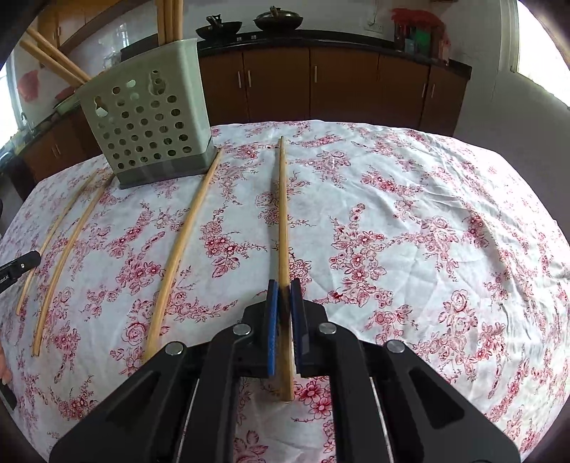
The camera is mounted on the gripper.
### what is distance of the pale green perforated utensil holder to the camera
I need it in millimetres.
Roughly 163 millimeters.

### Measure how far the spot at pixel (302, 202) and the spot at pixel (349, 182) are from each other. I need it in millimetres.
Roughly 57 millimeters.

